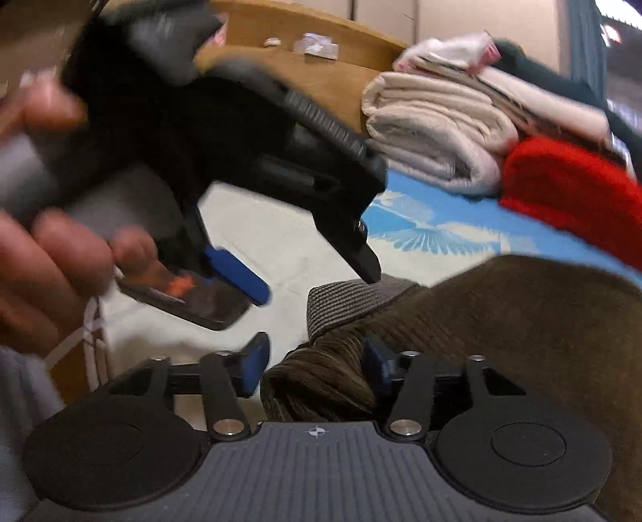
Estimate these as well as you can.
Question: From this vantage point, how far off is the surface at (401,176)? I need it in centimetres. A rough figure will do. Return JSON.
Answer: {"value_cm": 103}

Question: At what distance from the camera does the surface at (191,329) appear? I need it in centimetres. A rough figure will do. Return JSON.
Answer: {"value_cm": 30}

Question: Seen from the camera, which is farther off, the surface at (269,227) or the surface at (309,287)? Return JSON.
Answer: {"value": "surface at (269,227)"}

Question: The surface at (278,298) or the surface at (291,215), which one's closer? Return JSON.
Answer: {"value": "surface at (278,298)"}

